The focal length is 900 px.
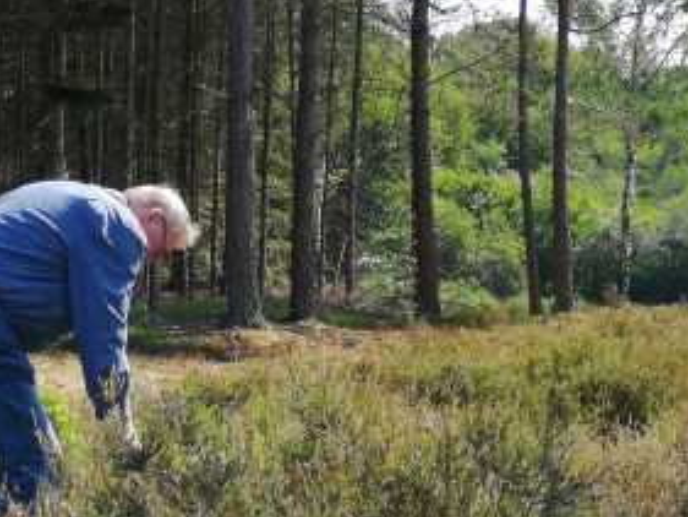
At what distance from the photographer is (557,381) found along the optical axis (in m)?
6.93

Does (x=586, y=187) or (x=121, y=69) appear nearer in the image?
(x=121, y=69)

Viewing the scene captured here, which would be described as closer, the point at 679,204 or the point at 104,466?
the point at 104,466

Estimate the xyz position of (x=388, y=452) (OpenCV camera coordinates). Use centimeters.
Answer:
(17, 67, 325)

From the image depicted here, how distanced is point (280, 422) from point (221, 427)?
54cm

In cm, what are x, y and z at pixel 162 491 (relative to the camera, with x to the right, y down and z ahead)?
(-52, 68, 288)

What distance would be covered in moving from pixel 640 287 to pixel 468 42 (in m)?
10.1

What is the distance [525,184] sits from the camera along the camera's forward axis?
17.7m

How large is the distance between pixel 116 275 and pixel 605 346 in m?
5.85

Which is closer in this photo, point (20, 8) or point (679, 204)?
point (20, 8)

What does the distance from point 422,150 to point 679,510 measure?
39.4 ft

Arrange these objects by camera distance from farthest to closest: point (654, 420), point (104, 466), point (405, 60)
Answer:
point (405, 60) → point (654, 420) → point (104, 466)

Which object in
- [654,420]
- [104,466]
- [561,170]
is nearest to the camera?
[104,466]

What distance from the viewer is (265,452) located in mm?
3365

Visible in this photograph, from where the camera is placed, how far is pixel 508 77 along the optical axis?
1815cm

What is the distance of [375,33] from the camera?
20080 mm

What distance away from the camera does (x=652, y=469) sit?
390 centimetres

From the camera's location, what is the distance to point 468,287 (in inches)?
1029

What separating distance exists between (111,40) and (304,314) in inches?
344

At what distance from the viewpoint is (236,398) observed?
19.7 feet

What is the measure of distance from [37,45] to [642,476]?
1833 cm

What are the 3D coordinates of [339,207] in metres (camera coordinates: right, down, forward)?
(-0.08, -1.52, 26.46)

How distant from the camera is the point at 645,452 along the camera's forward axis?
430 centimetres
